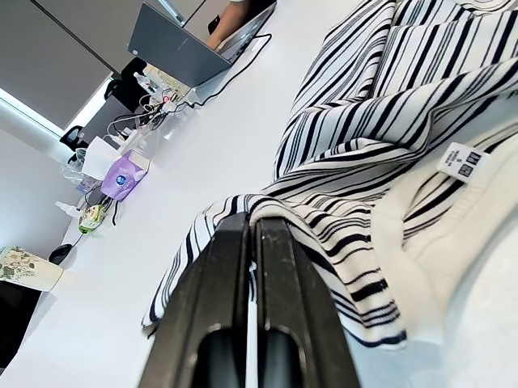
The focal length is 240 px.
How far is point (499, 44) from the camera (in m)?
0.13
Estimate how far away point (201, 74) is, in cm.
83.5
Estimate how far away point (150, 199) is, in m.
0.52
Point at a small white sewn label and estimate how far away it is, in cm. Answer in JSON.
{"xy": [464, 160], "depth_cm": 12.3}
